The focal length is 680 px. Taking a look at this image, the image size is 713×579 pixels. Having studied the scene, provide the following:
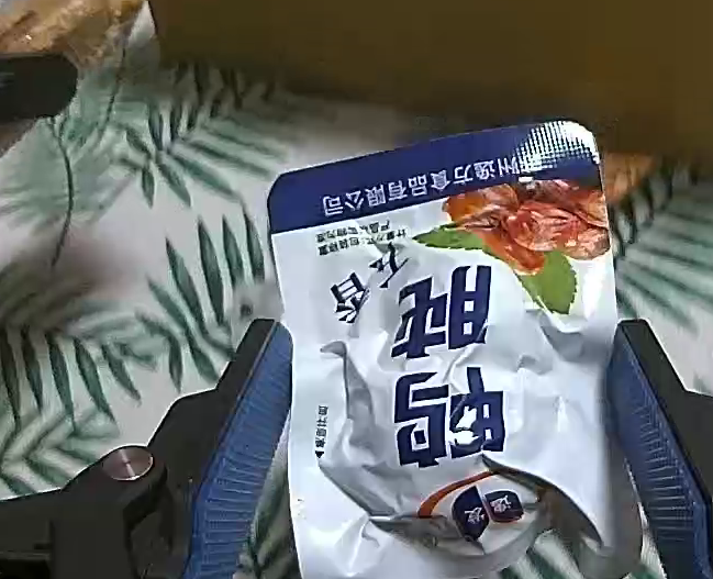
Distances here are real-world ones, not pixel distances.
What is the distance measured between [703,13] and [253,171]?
7.62 inches

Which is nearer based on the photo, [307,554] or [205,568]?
[205,568]

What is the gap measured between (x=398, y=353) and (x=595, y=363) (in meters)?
0.04

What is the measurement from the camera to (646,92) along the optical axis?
0.783 feet

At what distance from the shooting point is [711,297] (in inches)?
8.71

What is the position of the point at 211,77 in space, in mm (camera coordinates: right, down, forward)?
(-78, -108, 337)

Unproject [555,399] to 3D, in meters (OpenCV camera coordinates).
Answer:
(0.033, 0.020, 0.112)

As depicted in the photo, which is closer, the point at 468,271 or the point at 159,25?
the point at 468,271

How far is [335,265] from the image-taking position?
132mm

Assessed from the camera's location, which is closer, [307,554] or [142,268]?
[307,554]

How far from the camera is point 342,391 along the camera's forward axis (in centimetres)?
12.2

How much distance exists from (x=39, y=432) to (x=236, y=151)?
151 millimetres

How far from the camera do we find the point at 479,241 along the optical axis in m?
0.12

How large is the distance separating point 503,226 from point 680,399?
47 mm

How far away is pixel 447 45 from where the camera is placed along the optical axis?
0.26 meters

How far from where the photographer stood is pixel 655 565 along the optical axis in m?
0.17

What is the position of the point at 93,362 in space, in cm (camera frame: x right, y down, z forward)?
(-9.6, 2.9, 23.5)

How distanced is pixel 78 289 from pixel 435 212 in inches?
7.10

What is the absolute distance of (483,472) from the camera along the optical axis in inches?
4.17

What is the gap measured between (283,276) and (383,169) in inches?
1.16

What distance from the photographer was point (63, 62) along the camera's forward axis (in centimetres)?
16.6

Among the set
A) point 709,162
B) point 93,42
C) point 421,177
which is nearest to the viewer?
point 421,177

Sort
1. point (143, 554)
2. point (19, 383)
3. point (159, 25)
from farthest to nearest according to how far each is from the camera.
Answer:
1. point (159, 25)
2. point (19, 383)
3. point (143, 554)
